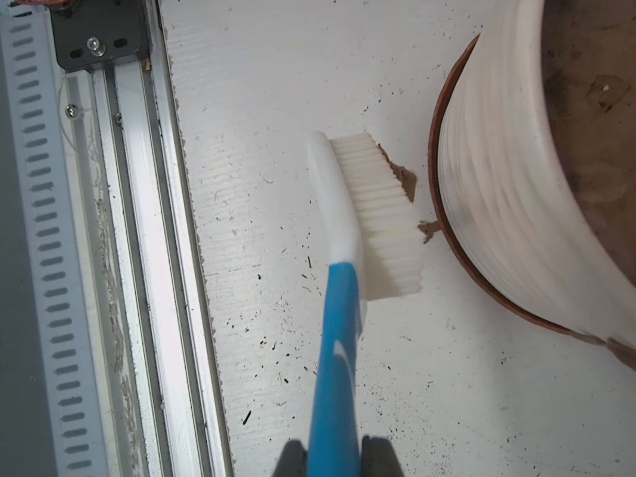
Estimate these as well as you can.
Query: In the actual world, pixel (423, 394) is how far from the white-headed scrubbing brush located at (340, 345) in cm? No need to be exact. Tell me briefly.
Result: About 22 cm, straight-line.
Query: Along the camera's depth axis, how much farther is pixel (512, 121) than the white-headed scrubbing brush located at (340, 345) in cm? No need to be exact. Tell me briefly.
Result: Roughly 3 cm.
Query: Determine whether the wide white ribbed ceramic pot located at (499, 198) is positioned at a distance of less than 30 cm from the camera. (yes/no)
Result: yes
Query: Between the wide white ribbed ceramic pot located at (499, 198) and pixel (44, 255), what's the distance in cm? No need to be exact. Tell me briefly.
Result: That's roughly 31 cm.
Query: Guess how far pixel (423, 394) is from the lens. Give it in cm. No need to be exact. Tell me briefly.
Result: It's about 29 cm away.
